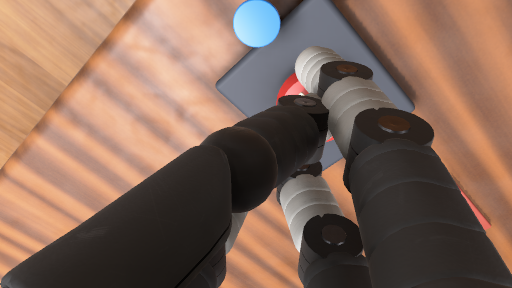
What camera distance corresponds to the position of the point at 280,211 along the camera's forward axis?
38.1 cm

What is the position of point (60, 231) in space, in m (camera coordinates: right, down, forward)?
(-0.227, 0.102, 0.410)

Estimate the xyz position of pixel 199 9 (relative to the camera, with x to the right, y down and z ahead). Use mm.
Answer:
(-42, -101, 265)

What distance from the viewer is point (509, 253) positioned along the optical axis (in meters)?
0.41

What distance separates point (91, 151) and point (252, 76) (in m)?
0.18

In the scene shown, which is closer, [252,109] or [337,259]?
[337,259]

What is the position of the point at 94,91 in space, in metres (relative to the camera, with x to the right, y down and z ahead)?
(-0.140, -0.046, 0.307)

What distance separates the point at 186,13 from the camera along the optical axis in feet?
0.88

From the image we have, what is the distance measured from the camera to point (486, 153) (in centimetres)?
33.0

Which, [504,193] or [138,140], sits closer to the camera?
[138,140]

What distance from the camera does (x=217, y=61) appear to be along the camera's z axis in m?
0.29

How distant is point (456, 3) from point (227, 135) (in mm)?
257

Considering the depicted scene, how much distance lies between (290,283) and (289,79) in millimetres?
294

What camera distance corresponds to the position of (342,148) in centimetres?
9.1

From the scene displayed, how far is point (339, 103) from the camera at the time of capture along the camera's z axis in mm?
96

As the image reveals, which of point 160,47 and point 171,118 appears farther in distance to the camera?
point 171,118

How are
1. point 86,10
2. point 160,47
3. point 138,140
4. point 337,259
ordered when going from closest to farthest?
point 337,259 < point 160,47 < point 138,140 < point 86,10

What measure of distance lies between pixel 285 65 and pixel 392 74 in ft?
0.30

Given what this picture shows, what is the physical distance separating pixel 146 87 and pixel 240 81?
0.08 metres

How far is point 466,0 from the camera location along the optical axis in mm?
256

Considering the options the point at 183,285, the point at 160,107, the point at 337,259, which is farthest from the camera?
the point at 160,107

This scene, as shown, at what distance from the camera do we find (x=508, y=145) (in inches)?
12.75

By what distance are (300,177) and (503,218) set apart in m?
0.36
